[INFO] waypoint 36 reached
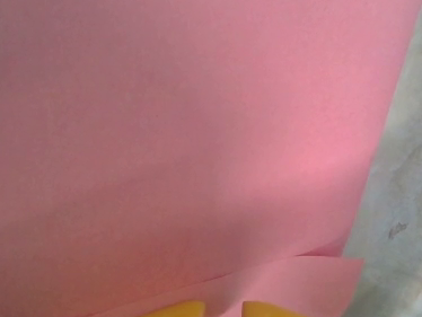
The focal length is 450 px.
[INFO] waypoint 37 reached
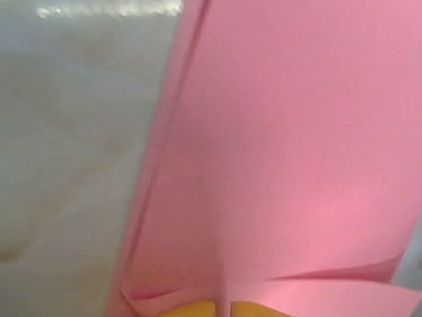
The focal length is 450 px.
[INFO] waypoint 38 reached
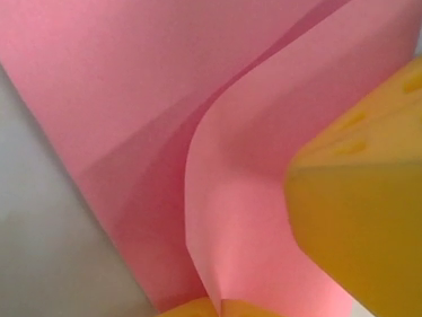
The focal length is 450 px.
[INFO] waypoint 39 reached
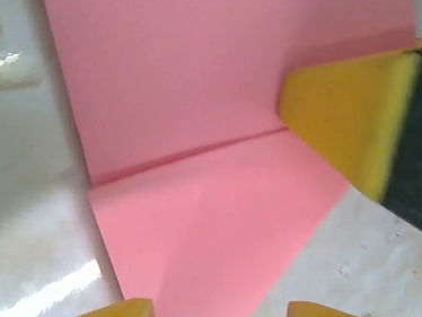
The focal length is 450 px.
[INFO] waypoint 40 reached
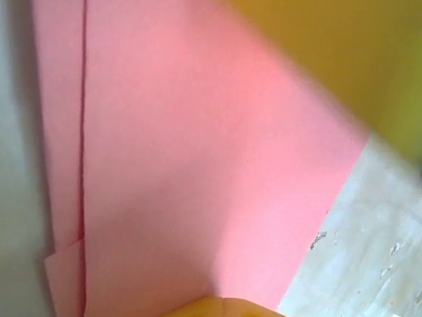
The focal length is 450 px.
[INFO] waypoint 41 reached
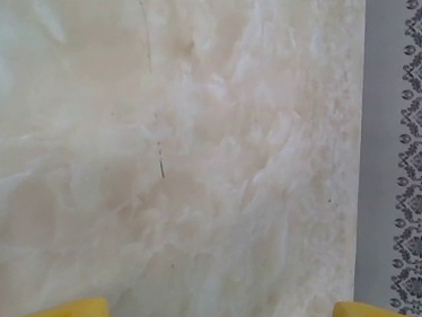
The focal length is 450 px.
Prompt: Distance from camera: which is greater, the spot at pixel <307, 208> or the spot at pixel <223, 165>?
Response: That's the spot at pixel <307, 208>.

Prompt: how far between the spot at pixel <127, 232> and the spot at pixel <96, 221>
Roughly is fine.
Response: Close to 2cm.

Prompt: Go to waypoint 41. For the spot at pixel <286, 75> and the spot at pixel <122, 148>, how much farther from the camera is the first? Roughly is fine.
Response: About 15cm further away.

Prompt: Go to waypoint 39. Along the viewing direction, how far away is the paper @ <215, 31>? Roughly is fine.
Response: Its depth is about 14cm.

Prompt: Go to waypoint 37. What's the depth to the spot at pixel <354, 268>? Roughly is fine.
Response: The depth is 12cm.

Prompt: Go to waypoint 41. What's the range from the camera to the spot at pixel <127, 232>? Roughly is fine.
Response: Around 20cm.

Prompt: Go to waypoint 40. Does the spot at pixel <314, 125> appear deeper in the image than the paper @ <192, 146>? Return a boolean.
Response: True

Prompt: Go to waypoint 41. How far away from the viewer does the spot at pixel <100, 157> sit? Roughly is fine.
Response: The spot at pixel <100, 157> sits about 18cm away.

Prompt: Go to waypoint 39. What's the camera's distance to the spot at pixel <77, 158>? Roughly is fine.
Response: Around 12cm.

